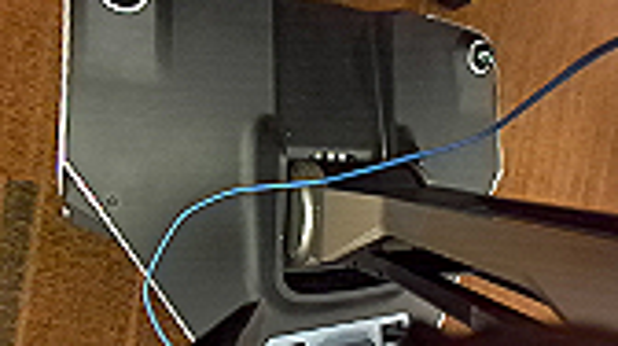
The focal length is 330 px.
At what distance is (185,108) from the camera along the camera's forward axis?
38.5 cm

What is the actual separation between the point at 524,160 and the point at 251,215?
3.389ft

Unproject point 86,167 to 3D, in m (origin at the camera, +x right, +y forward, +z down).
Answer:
(-0.230, 0.345, -0.006)

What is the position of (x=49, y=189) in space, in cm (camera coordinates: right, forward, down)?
(-45.3, 58.4, 2.9)

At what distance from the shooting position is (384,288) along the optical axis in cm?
44.9

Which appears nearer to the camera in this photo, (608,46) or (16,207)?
(608,46)

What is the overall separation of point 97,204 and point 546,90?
39.6 cm

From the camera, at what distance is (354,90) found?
20.18 inches

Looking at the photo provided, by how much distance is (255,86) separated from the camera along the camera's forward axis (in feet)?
1.363

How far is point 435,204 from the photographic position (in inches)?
8.99

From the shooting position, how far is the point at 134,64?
0.369m

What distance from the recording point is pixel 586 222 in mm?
177

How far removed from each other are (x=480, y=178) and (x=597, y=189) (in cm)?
106.1

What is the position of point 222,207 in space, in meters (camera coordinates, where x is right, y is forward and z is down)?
(-0.099, 0.384, 0.040)

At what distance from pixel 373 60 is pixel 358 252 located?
0.343m

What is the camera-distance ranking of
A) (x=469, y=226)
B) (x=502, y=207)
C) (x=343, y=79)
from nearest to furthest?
(x=469, y=226), (x=502, y=207), (x=343, y=79)

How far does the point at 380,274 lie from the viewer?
277 mm

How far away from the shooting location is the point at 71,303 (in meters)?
0.611

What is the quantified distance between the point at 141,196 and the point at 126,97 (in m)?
0.110

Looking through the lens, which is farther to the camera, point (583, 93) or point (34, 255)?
point (583, 93)

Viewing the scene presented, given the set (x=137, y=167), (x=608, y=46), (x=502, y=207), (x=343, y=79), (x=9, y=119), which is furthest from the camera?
(x=9, y=119)

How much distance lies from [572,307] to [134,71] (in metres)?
0.416

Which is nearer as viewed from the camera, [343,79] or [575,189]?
[343,79]
